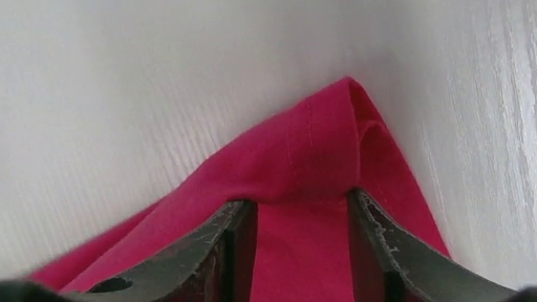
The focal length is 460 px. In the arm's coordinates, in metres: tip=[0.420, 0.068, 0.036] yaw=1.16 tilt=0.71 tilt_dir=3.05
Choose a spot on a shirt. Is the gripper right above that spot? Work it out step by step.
Shirt: at (320, 141)
Where the gripper would land: (304, 192)
Gap right in the image ≈ 0.006 m
Gap up in the image ≈ 0.019 m
Image right, in the arm's axes = (cos(yaw), sin(yaw)) = (cos(1.16), sin(1.16)) = (0.399, 0.917)
Image up, in the arm's axes = (-sin(yaw), cos(yaw)) = (-0.917, 0.399)
Move = gap right · image right + gap up · image up = 0.006 · (0.399, 0.917) + 0.019 · (-0.917, 0.399) = (-0.015, 0.013) m
New position = tip + move = (0.420, 0.068) + (-0.015, 0.013) = (0.405, 0.081) m
Length of the move = √((-0.015)² + 0.013²) = 0.01985 m
Lined up (within 0.02 m)? 0.01985 < 0.02, so yes
